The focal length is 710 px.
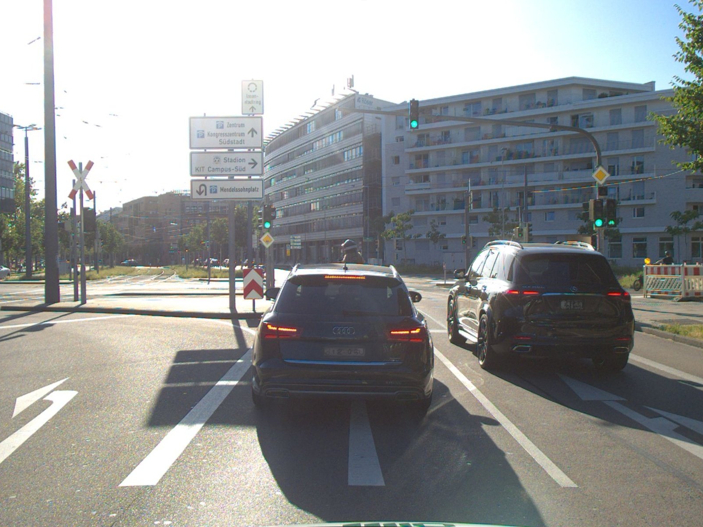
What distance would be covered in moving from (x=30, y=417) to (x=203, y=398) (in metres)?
1.73

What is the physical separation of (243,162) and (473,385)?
1215 centimetres

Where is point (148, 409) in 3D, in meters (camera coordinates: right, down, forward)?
(-2.07, 1.42, 7.27)

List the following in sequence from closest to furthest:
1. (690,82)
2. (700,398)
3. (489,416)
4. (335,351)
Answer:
(335,351)
(489,416)
(700,398)
(690,82)

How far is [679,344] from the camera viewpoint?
1275 cm

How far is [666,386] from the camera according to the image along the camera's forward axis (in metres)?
8.83

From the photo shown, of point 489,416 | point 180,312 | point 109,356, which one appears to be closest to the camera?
point 489,416

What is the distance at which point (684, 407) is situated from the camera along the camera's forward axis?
24.9 ft

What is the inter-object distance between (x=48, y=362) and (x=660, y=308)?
15345 millimetres

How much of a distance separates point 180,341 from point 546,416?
7947 millimetres

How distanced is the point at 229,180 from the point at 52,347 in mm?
7636

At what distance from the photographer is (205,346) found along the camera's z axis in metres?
12.3

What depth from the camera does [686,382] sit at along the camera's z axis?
9.09 meters

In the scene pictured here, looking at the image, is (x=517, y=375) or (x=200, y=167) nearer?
(x=517, y=375)

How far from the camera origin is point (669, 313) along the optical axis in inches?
690

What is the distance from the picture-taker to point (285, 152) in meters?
19.4

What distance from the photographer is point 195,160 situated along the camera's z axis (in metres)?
19.3

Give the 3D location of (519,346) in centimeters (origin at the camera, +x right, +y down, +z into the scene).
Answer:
(220, 103, 929)

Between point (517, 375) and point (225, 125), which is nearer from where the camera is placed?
point (517, 375)

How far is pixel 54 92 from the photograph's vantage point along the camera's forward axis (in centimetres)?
2451

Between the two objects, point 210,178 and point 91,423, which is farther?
point 210,178

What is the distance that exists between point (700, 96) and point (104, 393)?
1032cm

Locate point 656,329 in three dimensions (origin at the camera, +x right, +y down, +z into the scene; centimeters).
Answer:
(634, 131, 1467)
